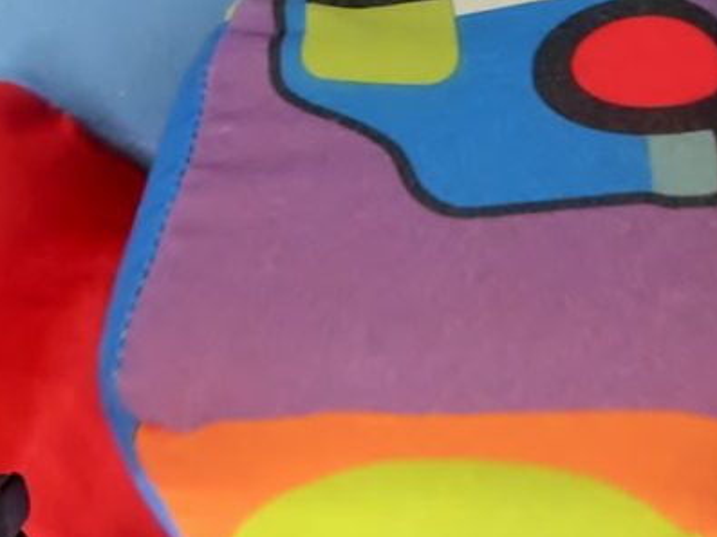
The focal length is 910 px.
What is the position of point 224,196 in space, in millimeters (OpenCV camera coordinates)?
(-17, -9, 116)

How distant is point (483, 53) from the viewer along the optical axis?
0.125 meters

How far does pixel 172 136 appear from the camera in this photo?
0.430ft

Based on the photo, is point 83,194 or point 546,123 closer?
point 546,123

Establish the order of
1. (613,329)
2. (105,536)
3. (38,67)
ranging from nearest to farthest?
(613,329)
(105,536)
(38,67)

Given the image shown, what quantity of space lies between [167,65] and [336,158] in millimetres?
66

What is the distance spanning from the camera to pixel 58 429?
0.477 ft

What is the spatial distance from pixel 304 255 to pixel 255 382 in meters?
0.016

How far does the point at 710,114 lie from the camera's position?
0.360ft

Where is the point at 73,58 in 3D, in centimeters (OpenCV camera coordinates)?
(-5.1, -3.8, 16.9)

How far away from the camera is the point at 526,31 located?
0.413 feet

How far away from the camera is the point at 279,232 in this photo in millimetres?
111

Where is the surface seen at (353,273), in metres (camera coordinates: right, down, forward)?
(-0.001, 0.001, 0.104)

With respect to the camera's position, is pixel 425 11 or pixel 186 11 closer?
pixel 425 11

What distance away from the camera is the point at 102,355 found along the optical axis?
0.360 ft

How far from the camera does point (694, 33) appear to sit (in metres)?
0.119

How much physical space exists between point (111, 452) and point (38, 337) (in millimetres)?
22

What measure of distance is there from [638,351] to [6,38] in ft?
0.424

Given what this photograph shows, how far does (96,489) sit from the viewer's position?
0.146m

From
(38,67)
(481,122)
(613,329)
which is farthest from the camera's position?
(38,67)

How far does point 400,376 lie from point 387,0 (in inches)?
2.58

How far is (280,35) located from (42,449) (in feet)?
0.238

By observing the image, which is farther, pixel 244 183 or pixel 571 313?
pixel 244 183
